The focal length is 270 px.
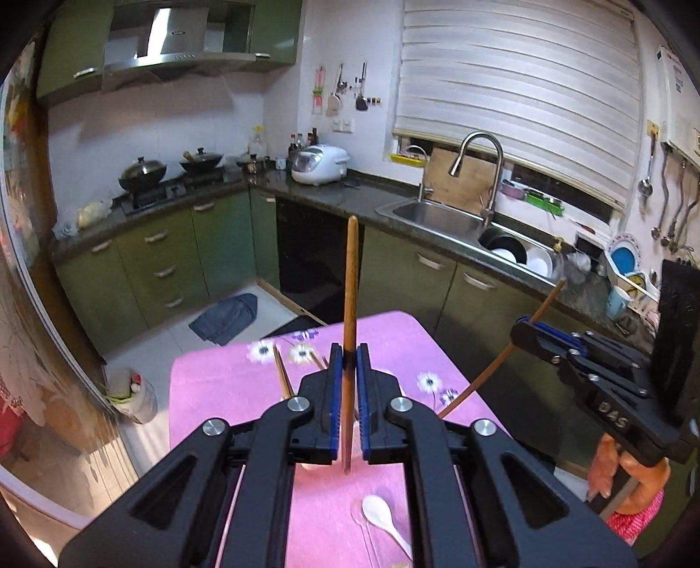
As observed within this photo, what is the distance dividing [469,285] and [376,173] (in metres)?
1.015

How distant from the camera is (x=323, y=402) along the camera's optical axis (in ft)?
0.266

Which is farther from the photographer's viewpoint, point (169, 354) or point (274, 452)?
point (169, 354)

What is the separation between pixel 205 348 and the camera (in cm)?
140.9

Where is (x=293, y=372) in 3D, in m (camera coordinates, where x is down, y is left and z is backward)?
(0.171, 0.107, -0.509)

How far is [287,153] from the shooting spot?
1817mm

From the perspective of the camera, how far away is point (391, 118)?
1366mm

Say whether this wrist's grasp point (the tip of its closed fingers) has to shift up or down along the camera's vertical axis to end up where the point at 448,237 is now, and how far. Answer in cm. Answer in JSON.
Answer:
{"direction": "up", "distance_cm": 21.3}

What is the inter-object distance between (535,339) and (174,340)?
177.7 centimetres

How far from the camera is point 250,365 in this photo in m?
0.511

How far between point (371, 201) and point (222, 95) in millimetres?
1496

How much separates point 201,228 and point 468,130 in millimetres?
1584

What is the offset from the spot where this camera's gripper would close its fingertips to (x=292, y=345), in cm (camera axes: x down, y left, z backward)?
(9.4, 11.9, -43.6)

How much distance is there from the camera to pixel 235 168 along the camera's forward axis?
5.601ft

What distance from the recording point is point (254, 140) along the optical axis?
186.1 centimetres

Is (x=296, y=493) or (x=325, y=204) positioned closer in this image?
(x=296, y=493)

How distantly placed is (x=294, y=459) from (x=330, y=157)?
149.7cm

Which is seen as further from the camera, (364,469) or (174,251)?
(174,251)

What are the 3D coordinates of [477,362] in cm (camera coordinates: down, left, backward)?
(30.5, -51.8, -95.7)

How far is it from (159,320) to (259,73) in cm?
200.5

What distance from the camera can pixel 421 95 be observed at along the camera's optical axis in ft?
3.958

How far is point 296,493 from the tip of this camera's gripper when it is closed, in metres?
0.338

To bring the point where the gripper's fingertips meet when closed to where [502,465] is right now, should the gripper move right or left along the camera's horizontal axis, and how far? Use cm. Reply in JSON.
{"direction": "right", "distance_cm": 4.0}

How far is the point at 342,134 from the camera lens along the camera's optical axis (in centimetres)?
158.3

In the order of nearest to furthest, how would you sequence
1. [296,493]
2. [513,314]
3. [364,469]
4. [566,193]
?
1. [296,493]
2. [364,469]
3. [513,314]
4. [566,193]

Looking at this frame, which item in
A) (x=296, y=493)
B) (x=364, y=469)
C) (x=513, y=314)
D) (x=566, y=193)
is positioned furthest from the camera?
(x=566, y=193)

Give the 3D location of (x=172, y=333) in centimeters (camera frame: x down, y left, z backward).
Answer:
(30.0, 112.6, -145.5)
